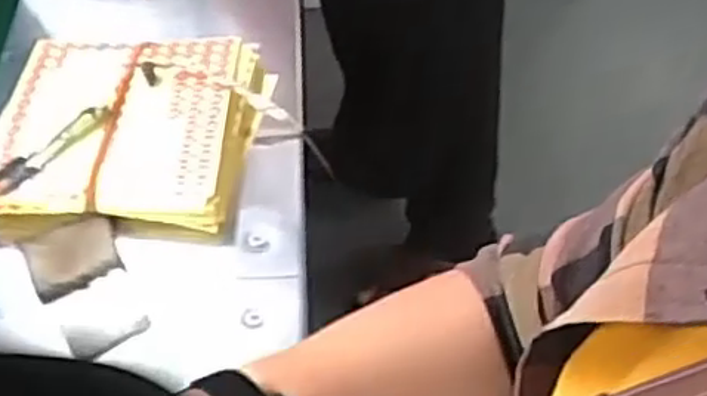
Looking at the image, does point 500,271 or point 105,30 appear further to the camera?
point 105,30

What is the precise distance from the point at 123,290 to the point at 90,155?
0.341 feet

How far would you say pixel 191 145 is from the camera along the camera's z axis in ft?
2.089

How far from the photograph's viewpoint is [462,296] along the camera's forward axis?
0.468m

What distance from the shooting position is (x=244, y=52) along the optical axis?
2.360ft

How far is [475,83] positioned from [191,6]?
0.896 meters

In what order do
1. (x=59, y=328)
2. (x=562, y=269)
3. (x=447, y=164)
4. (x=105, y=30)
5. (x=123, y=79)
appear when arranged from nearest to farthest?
(x=562, y=269) < (x=59, y=328) < (x=123, y=79) < (x=447, y=164) < (x=105, y=30)

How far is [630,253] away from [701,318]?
0.115 ft

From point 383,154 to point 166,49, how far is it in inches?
25.46

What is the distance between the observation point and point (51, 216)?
0.618 metres

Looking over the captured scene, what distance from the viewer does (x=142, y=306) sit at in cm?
57.8

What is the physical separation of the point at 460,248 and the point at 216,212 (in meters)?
0.958

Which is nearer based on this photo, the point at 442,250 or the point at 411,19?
the point at 411,19

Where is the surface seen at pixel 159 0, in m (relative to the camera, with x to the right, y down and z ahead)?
(-0.392, -0.398, 1.869)

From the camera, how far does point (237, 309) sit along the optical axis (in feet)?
1.885

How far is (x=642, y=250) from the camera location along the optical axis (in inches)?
12.01

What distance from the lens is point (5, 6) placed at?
913 mm

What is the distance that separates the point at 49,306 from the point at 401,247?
1.010m

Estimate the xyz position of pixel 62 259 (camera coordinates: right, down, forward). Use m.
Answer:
(-0.188, 0.040, 0.596)

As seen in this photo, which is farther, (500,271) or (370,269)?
(370,269)

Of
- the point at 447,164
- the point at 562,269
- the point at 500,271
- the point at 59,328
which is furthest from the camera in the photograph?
the point at 447,164

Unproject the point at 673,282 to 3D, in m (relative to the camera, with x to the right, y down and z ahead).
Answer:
(0.099, 0.026, 0.291)

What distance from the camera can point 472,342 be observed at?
1.484ft
